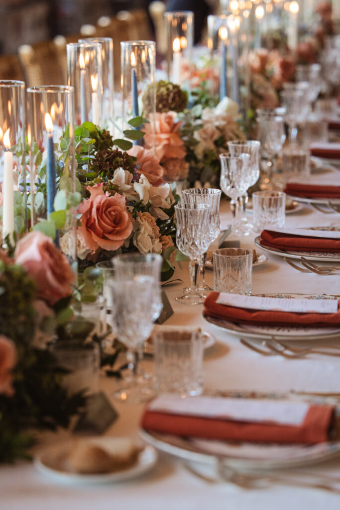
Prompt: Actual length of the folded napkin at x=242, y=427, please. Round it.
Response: 0.2 metres.

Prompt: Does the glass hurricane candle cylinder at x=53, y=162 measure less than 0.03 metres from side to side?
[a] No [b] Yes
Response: a

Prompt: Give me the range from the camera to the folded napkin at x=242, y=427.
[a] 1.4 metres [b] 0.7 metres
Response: a

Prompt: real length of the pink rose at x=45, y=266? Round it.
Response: 0.1 metres.

